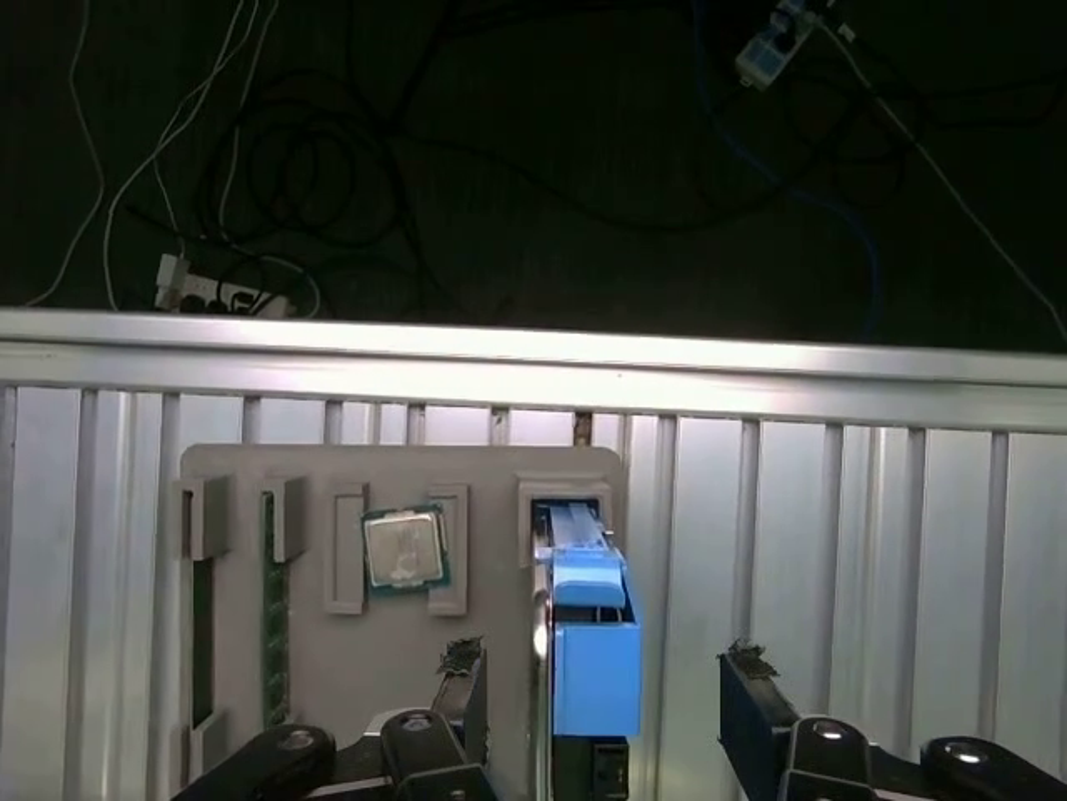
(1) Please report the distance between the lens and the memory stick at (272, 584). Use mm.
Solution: around 287 mm
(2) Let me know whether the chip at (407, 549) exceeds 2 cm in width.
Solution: yes
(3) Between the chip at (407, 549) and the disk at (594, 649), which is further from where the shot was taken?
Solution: the chip
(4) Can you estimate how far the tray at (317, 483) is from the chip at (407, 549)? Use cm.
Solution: around 5.3 cm
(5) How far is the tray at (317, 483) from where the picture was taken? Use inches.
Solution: around 11.9 in
